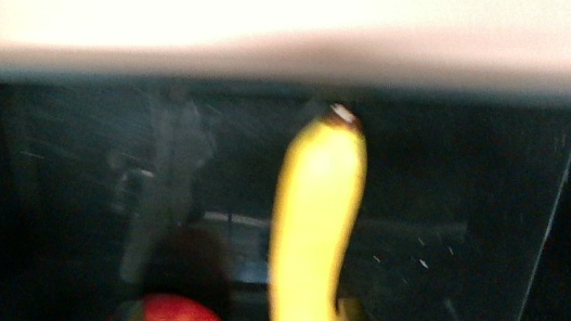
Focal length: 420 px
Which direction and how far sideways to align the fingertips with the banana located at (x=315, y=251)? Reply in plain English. Around 0.032 m right.
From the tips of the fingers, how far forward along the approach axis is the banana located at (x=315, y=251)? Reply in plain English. About 0.041 m along the axis.
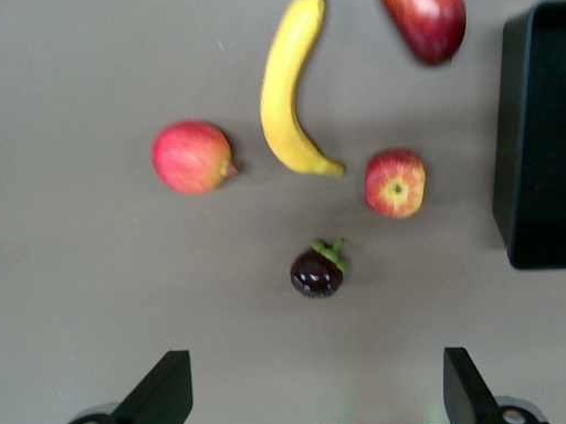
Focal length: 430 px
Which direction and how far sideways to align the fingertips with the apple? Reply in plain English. Around 0.057 m right.
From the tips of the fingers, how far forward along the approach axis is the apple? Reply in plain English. About 0.266 m along the axis.
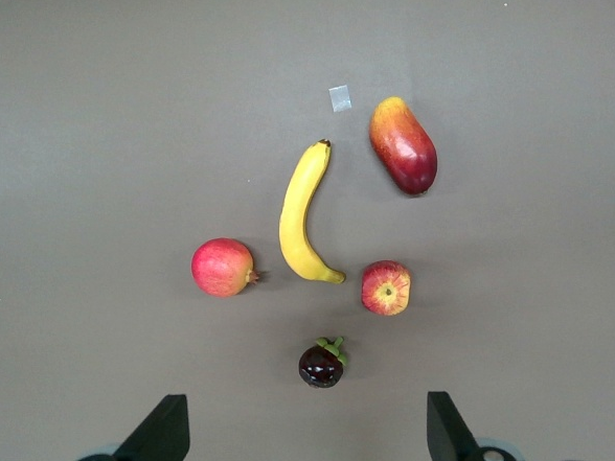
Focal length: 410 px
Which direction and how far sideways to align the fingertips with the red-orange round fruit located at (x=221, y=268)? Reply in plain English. Around 0.133 m left.
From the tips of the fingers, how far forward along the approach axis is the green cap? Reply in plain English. About 0.383 m along the axis.
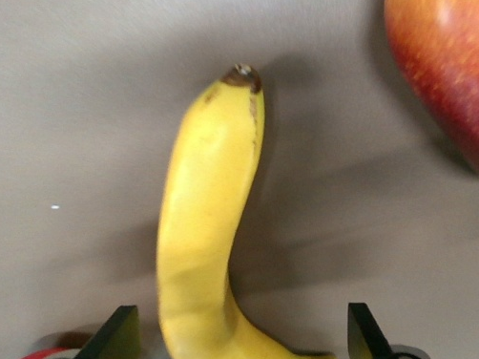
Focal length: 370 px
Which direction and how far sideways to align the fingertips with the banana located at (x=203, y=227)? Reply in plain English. Around 0.015 m left.
